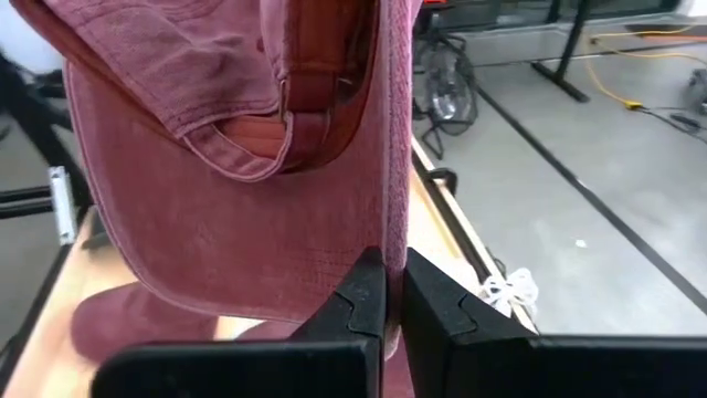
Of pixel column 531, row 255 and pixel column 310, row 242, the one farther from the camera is pixel column 531, row 255.
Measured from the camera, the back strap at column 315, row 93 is 0.135 metres away.
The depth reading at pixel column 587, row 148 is 2.301 metres.
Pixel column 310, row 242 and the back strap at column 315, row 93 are 0.062 metres apart.
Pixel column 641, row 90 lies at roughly 2.849 metres from the camera.
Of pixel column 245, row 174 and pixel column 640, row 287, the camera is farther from pixel column 640, row 287.
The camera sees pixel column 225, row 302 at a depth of 0.168 metres.
